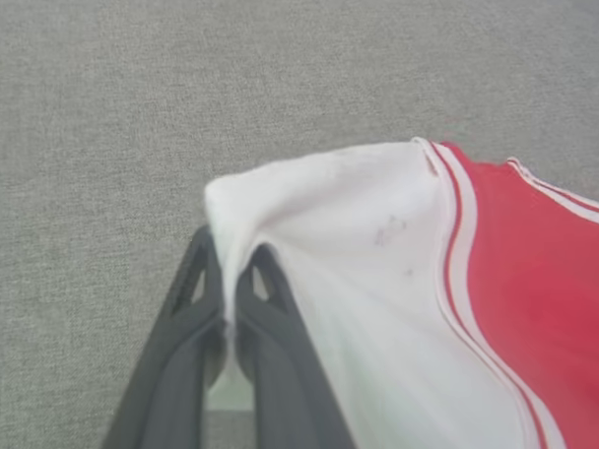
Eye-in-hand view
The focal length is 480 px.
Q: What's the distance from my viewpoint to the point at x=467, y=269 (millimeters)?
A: about 219 millimeters
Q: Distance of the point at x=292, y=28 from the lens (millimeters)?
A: about 292 millimeters
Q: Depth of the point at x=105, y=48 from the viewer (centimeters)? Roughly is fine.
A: about 26 centimeters
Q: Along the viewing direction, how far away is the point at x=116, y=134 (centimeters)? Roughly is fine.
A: about 23 centimeters
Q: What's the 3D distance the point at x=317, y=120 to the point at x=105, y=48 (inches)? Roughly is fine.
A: about 5 inches
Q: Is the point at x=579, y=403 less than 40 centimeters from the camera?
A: yes
